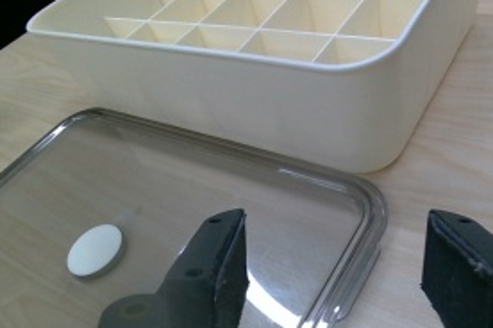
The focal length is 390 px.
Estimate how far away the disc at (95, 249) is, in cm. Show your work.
Actual size ≈ 3.5 cm
Edges: (72, 273), (117, 228)
Apparent size = √((117 - 72)² + (273 - 228)²) = 64 px
Distance = focal length · actual size / apparent size = 390 · 3.5 / 64 = 21.3 cm
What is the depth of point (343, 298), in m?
0.181
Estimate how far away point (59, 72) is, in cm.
40.4
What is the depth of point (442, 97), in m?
0.246
